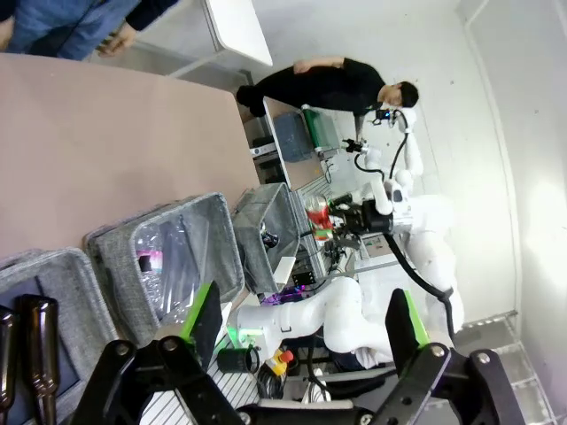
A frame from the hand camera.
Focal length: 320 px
[INFO] range to the spot at pixel (144, 153) (meters): 0.60
[INFO] viewer distance to the spot at pixel (423, 44) (meters): 2.98
[INFO] the spot at pixel (48, 184) depth (meters): 0.39
[INFO] distance the spot at pixel (154, 32) to the spot at pixel (423, 44) (meters): 2.76
[INFO] depth order the spot at pixel (539, 72) vs the spot at pixel (460, 20) - farther: spot at pixel (460, 20)
[INFO] the spot at pixel (154, 32) camera distance (meters): 1.89
[INFO] the spot at pixel (478, 303) z-depth (meters): 3.45
[INFO] direct distance the spot at pixel (48, 184)–the spot at pixel (539, 72) (meters): 3.10
